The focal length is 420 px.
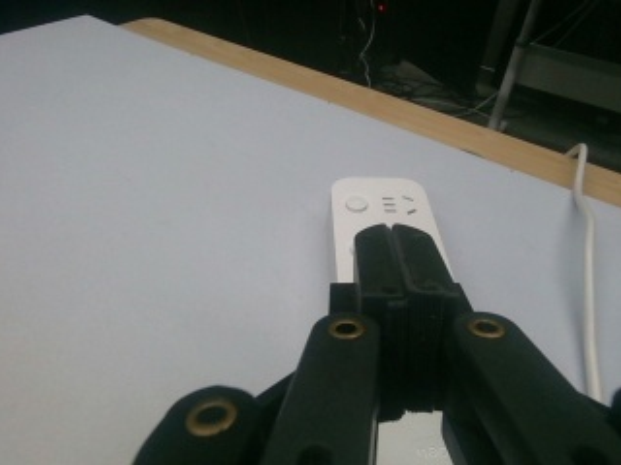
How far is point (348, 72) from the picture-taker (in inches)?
81.26

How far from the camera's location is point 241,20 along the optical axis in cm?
153.0

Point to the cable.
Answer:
(588,262)

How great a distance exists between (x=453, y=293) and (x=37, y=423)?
0.216m

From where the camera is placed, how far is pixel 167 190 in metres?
0.337

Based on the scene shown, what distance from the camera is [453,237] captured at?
1.007 ft

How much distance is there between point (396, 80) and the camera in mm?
2174

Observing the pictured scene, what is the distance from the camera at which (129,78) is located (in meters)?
0.482

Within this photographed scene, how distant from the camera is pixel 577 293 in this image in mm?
270

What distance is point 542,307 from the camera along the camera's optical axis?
0.858 ft

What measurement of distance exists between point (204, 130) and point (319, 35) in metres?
1.419

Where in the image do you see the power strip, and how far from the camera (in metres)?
[379, 206], 0.281 metres

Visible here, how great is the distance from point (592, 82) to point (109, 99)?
1662 mm

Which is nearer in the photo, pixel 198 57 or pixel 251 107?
pixel 251 107

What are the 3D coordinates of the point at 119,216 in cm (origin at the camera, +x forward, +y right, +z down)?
(31.4, -13.6, -1.2)

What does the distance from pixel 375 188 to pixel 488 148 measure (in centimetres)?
20.1

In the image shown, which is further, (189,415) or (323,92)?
(323,92)

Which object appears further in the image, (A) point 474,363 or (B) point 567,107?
(B) point 567,107

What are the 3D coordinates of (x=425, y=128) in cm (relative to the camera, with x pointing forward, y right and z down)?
(45.2, 12.6, -11.3)
